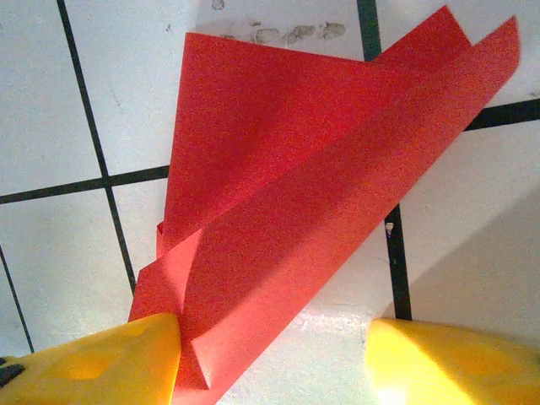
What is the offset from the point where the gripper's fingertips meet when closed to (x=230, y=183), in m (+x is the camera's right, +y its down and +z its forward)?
(-0.013, -0.041, 0.000)

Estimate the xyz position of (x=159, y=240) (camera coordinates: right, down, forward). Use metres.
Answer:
(-0.039, 0.012, 0.117)

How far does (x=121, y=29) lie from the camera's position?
0.104 metres

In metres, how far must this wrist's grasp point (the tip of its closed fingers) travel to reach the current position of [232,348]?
0.014

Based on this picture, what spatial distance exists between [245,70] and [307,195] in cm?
3.7

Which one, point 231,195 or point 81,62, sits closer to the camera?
point 231,195

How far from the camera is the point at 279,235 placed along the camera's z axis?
0.080m

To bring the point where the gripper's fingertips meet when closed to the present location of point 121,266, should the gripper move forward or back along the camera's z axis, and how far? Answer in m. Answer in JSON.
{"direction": "forward", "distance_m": 0.039}

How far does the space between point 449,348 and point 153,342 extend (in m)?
0.064

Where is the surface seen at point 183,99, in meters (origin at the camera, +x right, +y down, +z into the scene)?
(-0.025, -0.031, 0.096)

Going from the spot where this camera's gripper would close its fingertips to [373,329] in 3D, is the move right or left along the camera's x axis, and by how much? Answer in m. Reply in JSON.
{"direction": "right", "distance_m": 0.026}

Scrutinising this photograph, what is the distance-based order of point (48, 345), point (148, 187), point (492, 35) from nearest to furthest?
point (492, 35) < point (148, 187) < point (48, 345)

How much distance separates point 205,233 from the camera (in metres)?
0.089

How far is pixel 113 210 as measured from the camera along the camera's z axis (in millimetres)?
126

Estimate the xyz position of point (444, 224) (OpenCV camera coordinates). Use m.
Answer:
(0.040, 0.004, 0.076)

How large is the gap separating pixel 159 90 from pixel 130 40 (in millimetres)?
19

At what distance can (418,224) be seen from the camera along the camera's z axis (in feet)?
0.256

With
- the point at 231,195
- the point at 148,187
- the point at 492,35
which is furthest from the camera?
the point at 148,187

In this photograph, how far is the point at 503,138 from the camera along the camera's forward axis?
67 millimetres

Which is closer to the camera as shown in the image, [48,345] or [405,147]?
[405,147]

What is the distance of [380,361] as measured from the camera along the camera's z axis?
89 mm

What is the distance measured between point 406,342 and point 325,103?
57 millimetres

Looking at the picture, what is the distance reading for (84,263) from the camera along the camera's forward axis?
0.143 metres

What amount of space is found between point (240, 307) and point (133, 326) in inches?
1.05

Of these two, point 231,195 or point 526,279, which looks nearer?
point 526,279

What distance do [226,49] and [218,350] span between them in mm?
83

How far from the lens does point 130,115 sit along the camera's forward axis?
11.1cm
